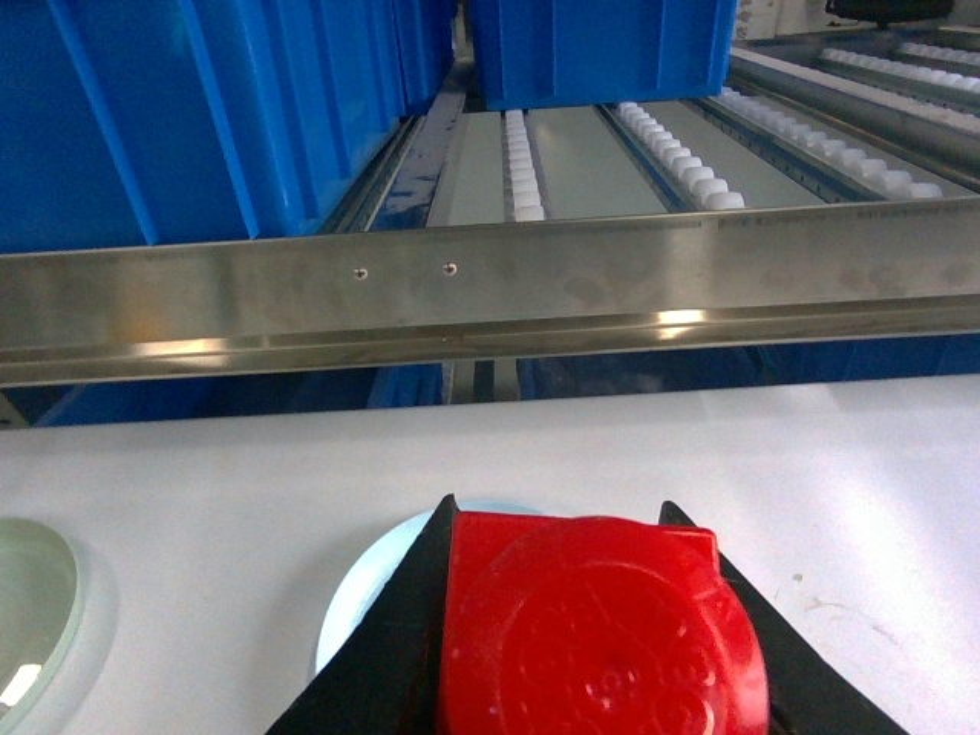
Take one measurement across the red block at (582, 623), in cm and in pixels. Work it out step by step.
True span ≈ 3.3 cm
Endpoints: (446, 623), (749, 623)
Apparent span = 749 - 446 = 303 px
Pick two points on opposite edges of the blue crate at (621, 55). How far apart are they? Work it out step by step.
True span ≈ 31.6 cm
Endpoints: (476, 55), (728, 55)
Apparent span = 728 - 476 = 252 px
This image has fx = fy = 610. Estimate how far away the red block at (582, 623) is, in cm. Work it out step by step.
Depth = focal length * true span / apparent span = 610 * 3.3 / 303 = 6.6 cm
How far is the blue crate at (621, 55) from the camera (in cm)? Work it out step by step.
Depth = focal length * true span / apparent span = 610 * 31.6 / 252 = 76.5 cm
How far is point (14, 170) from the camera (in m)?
0.341
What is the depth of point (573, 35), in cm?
74.6
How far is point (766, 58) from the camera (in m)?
0.959
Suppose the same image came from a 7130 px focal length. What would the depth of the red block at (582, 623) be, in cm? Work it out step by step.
Depth = focal length * true span / apparent span = 7130 * 3.3 / 303 = 77.7 cm
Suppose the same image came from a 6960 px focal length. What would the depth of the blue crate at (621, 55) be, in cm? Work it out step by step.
Depth = focal length * true span / apparent span = 6960 * 31.6 / 252 = 872.8 cm
